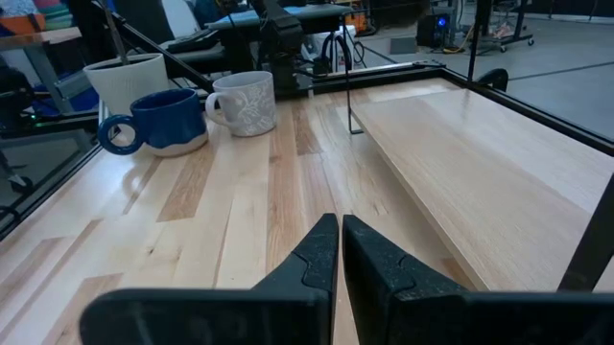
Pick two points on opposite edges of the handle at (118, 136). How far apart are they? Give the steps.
True span ≈ 6.5 cm
Endpoints: (110, 116), (126, 153)
Span in the image = sqrt((126 - 110)^2 + (153 - 116)^2) = 40 px
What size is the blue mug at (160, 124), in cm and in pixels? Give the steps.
True span ≈ 17.0 cm
Endpoints: (99, 138), (203, 115)
Span in the image = sqrt((203 - 99)^2 + (138 - 115)^2) = 107 px
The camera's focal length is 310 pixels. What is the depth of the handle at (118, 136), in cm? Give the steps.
Depth = focal length * true span / span in the image = 310 * 6.5 / 40 = 50.4 cm
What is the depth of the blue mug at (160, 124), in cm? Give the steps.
Depth = focal length * true span / span in the image = 310 * 17.0 / 107 = 49.3 cm
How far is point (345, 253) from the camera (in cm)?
9.0
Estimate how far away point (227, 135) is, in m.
0.601
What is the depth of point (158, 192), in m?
0.437
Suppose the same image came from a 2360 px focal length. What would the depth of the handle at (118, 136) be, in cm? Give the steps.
Depth = focal length * true span / span in the image = 2360 * 6.5 / 40 = 383.5 cm
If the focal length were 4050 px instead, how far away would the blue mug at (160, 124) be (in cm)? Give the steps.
Depth = focal length * true span / span in the image = 4050 * 17.0 / 107 = 643.5 cm
